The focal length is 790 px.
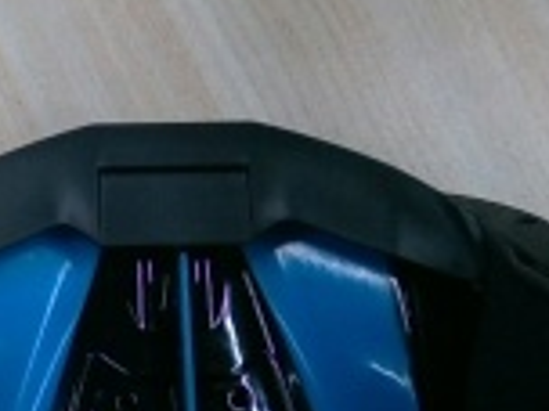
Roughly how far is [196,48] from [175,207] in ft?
0.19

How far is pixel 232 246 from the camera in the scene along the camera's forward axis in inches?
3.08

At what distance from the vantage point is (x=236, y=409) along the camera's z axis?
76mm

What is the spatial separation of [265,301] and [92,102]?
5.9 cm

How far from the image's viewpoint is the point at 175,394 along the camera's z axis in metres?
0.07

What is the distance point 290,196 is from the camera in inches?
3.12

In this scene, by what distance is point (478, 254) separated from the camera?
0.09 meters

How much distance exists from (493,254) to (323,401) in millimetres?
23

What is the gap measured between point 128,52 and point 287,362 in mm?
67

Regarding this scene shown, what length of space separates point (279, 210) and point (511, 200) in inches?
2.60

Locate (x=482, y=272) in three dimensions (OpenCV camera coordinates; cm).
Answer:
(2.0, 0.7, 8.5)

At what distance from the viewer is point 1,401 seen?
7.2 centimetres

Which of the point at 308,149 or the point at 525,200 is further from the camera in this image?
the point at 525,200

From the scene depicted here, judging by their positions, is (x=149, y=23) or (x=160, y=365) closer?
(x=160, y=365)

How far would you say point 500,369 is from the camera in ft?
0.28

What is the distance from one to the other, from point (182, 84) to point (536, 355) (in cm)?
6.9

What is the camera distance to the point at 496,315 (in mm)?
84

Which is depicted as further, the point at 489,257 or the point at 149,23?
the point at 149,23

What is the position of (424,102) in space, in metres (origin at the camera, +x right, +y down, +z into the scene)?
(0.023, -0.017, 0.135)

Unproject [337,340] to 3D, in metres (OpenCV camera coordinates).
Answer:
(0.006, 0.013, 0.079)

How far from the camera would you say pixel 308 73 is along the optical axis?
0.13 m
